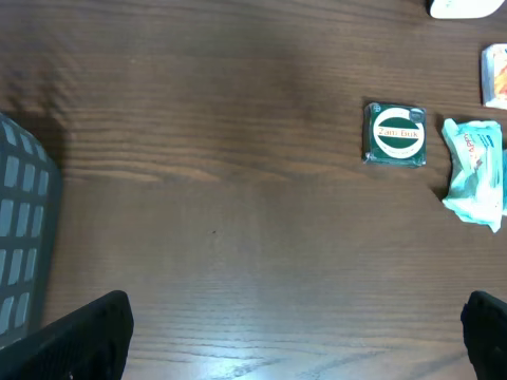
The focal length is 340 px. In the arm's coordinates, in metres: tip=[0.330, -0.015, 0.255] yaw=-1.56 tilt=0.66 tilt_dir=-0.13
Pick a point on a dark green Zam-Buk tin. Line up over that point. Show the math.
Dark green Zam-Buk tin: pixel (393, 121)
Spot straight below the gripper: (263, 272)
Offset right in the picture ≈ 0.132 m
Offset up in the picture ≈ 0.158 m
Picture right, in the arm's axes = (cos(yaw), sin(yaw)) = (cos(-1.56), sin(-1.56)) = (0.011, -1.000)
Picture up, in the arm's axes = (-sin(yaw), cos(yaw)) = (1.000, 0.011)
Move = offset right × picture right + offset up × picture up = 0.132 × (0.011, -1.000) + 0.158 × (1.000, 0.011) = (0.159, -0.130) m
Target = tip + move = (0.330, -0.015) + (0.159, -0.130) = (0.489, -0.145) m
Length of the move = √(0.159² + (-0.130)²) = 0.205 m
Lined up before moving (within 0.02 m)? 0.205 ≥ 0.02, so no
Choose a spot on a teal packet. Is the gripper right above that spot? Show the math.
Teal packet: pixel (473, 138)
Spot straight below the gripper: (263, 272)
Offset right in the picture ≈ 0.222 m
Offset up in the picture ≈ 0.144 m
Picture right, in the arm's axes = (cos(yaw), sin(yaw)) = (cos(-1.56), sin(-1.56)) = (0.011, -1.000)
Picture up, in the arm's axes = (-sin(yaw), cos(yaw)) = (1.000, 0.011)
Move = offset right × picture right + offset up × picture up = 0.222 × (0.011, -1.000) + 0.144 × (1.000, 0.011) = (0.146, -0.220) m
Target = tip + move = (0.330, -0.015) + (0.146, -0.220) = (0.476, -0.235) m
Length of the move = √(0.146² + (-0.220)²) = 0.264 m
Lined up (within 0.02 m)? 0.264 ≥ 0.02, so no
